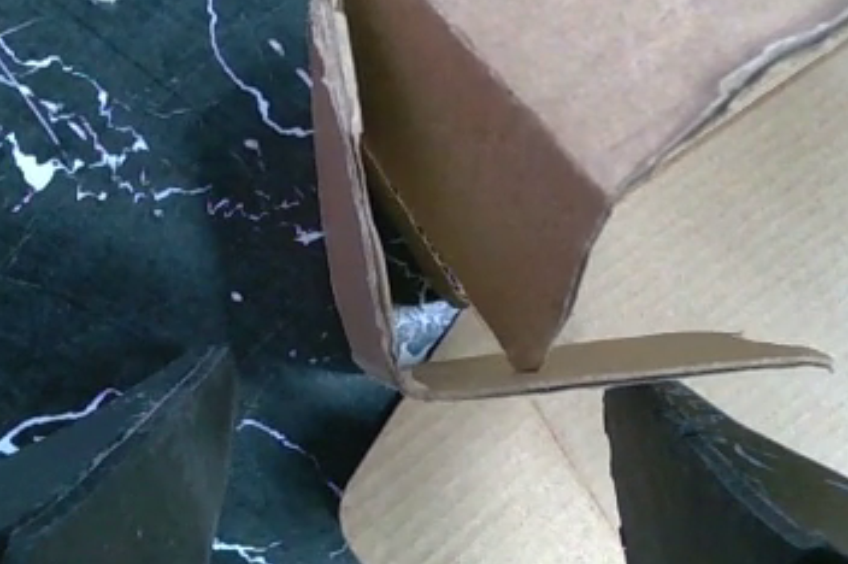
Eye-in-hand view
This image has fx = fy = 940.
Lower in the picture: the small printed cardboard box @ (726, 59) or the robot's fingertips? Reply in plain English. In the picture, the robot's fingertips appear lower than the small printed cardboard box @ (726, 59).
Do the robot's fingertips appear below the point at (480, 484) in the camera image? No.
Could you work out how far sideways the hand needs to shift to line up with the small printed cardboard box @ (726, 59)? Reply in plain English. Laterally, the small printed cardboard box @ (726, 59) lies away from the gripper tips by 1 in to the right.
